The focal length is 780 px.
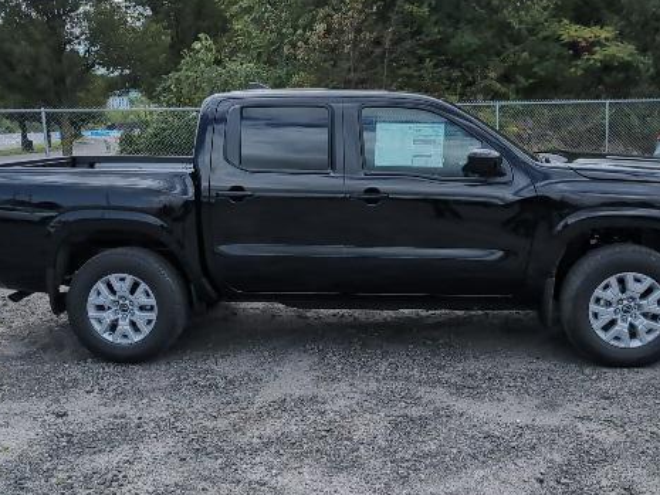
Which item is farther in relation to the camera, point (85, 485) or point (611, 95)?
point (611, 95)

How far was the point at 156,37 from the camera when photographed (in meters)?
33.4

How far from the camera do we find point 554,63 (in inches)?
778

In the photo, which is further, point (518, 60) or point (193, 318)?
point (518, 60)

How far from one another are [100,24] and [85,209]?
90.7 ft

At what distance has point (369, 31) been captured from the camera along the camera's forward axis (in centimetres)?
1676

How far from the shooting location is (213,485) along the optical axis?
359 cm

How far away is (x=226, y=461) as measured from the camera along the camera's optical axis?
382cm

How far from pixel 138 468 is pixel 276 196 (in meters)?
2.06

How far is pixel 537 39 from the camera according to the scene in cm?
1937

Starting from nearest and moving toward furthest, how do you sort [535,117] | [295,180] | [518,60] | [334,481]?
[334,481], [295,180], [535,117], [518,60]

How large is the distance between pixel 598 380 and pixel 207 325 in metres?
3.06

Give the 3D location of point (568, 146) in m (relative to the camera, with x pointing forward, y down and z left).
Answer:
(16.25, -2.13, -5.03)

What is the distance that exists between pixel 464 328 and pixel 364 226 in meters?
1.41

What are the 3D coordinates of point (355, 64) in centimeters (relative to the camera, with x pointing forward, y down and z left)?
(1665, -394, -55)

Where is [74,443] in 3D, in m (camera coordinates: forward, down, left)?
(4.08, 1.01, 1.32)

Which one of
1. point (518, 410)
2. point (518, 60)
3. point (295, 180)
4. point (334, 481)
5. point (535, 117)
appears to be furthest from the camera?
point (518, 60)

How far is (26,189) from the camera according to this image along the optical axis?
538 cm

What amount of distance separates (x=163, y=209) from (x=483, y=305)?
224 centimetres

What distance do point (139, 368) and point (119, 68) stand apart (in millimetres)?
28851

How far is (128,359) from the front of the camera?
5.31 meters

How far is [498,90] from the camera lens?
19.1 metres

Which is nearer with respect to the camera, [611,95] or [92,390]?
[92,390]
